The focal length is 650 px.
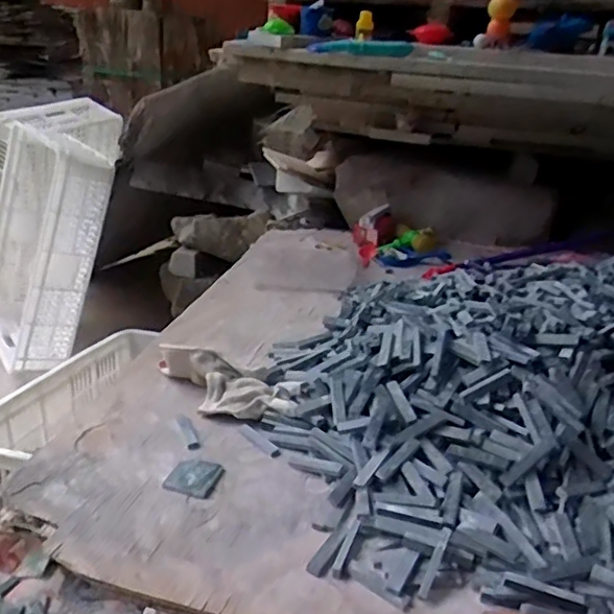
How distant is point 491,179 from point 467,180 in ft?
0.156

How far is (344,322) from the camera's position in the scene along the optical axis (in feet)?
3.201

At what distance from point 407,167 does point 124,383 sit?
32.72 inches

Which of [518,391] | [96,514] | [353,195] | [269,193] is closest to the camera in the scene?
[96,514]

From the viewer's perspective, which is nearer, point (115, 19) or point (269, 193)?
point (269, 193)

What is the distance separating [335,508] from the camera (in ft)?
2.086

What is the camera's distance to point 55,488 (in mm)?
658

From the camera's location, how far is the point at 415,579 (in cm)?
56.7

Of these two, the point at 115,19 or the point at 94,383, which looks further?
the point at 115,19

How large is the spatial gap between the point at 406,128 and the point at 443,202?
0.572 ft

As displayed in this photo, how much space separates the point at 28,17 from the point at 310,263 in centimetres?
202.4

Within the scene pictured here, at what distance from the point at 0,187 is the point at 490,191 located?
1.271 m

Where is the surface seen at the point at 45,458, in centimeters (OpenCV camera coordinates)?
(-28.5, 16.6, 70.3)

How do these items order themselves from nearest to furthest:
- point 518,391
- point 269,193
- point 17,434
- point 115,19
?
1. point 518,391
2. point 17,434
3. point 269,193
4. point 115,19

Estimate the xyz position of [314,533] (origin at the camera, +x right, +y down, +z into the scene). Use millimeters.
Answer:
(7, 216, 615)

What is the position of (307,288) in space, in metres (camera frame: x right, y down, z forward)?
(0.001, -0.032, 1.139)

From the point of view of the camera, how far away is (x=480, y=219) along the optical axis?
1.404 metres

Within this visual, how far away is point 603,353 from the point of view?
72.5 centimetres

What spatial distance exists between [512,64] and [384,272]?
41.0 centimetres

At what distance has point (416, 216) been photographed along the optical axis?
4.874 ft

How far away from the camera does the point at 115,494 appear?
0.656 m

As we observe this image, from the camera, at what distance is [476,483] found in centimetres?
65.1

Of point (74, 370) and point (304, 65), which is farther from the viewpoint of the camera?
point (74, 370)
